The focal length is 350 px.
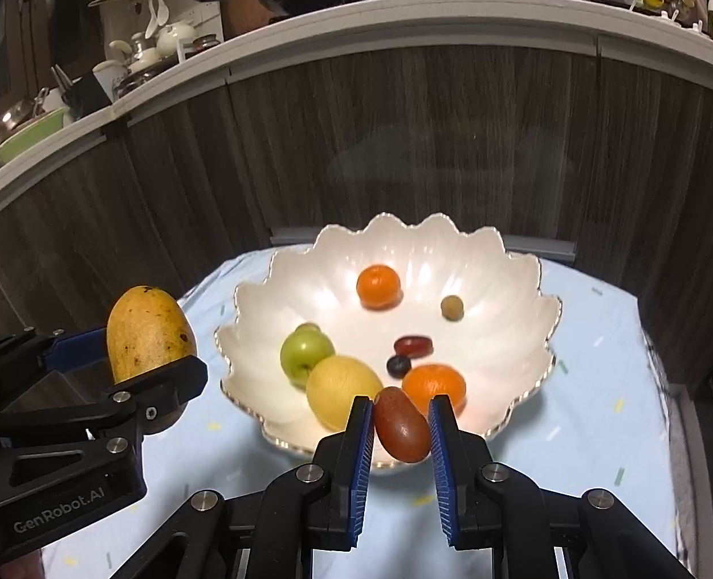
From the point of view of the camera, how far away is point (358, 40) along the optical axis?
16.30 inches

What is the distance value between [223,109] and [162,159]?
229 mm

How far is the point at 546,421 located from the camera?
22.5 cm

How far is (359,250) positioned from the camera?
385mm

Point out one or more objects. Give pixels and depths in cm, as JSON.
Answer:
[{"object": "small reddish-brown oval fruit", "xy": [402, 424], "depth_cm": 10.6}, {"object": "small tan round fruit", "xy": [452, 308], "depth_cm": 32.1}, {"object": "lemon", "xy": [341, 389], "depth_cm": 23.0}, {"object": "scalloped white bowl", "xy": [521, 315], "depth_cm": 27.5}, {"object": "dark red date", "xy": [412, 345], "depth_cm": 29.2}, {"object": "green apple", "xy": [305, 353], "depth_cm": 27.4}]

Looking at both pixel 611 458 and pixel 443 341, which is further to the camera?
pixel 443 341

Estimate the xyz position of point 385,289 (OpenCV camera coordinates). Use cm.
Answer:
(2.8, 0.0, 34.4)

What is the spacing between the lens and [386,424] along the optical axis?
10.8cm

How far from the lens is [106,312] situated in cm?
69.8

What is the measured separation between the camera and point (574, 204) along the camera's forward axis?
1.465 feet

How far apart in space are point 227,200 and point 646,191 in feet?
2.484

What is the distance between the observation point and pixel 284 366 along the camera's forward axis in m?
0.281

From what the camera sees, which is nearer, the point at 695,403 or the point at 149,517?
the point at 149,517

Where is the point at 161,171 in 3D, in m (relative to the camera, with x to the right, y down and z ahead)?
(-0.459, -0.277, 0.696)

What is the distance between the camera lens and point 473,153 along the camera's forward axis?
46.6 cm

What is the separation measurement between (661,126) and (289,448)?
0.574m

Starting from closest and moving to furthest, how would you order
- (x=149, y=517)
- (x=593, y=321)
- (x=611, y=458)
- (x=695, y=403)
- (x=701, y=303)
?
(x=611, y=458) < (x=149, y=517) < (x=593, y=321) < (x=701, y=303) < (x=695, y=403)

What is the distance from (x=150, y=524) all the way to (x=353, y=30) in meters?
0.603
